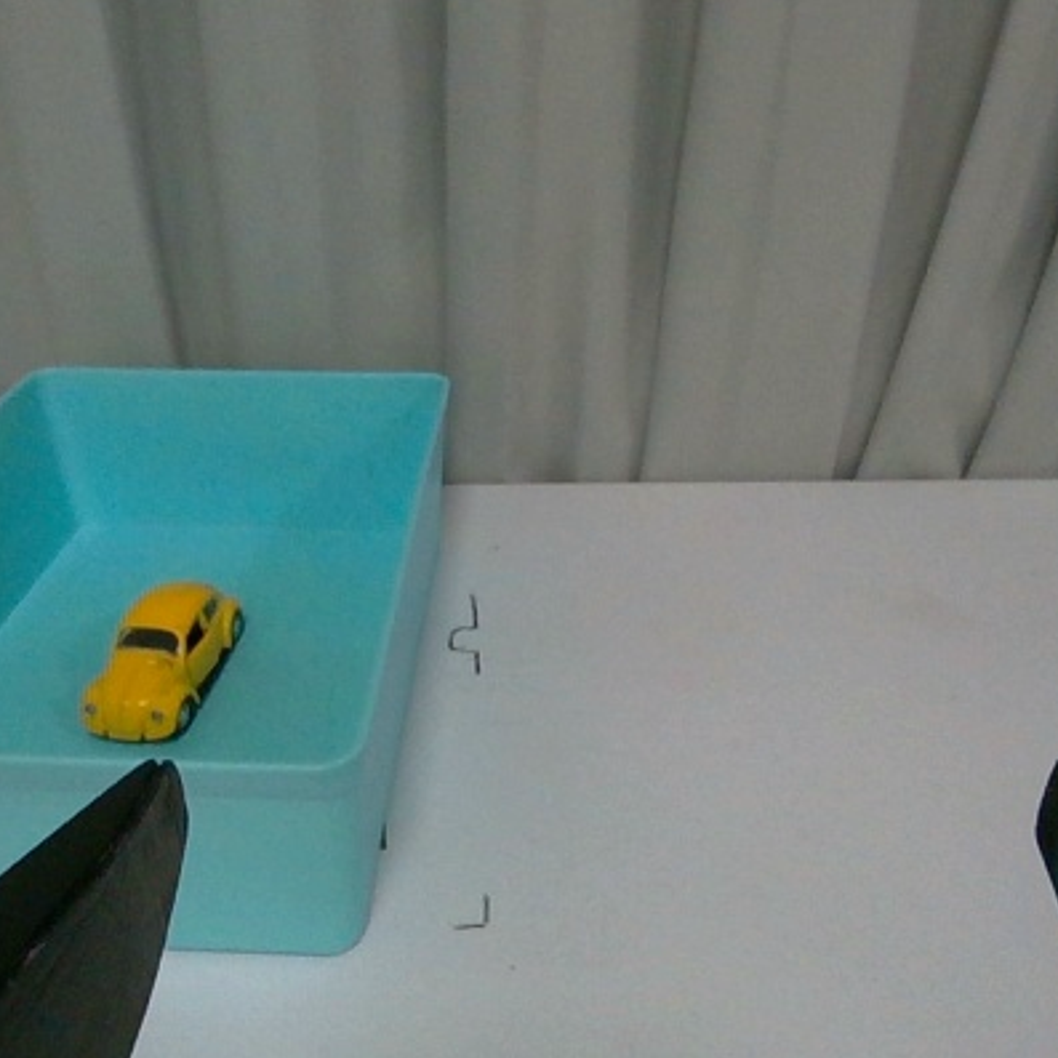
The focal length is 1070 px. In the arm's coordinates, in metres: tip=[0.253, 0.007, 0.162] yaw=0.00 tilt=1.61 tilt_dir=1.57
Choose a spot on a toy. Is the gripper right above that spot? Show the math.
Toy: pixel (177, 635)
Going straight down, the gripper lands: below the image
Gap right in the image ≈ -0.144 m
Gap up in the image ≈ 0.314 m
Image right, in the arm's axes = (cos(yaw), sin(yaw)) = (cos(0.00), sin(0.00)) = (1.000, 0.000)
Image up, in the arm's axes = (-sin(yaw), cos(yaw)) = (0.000, 1.000)
Move = gap right × image right + gap up × image up = -0.144 × (1.000, 0.000) + 0.314 × (0.000, 1.000) = (-0.144, 0.314) m
Goal = tip + move = (0.253, 0.007) + (-0.144, 0.314) = (0.109, 0.321) m
Distance to move = √((-0.144)² + 0.314²) = 0.345 m
Lined up (within 0.02 m)? 0.345 ≥ 0.02, so no
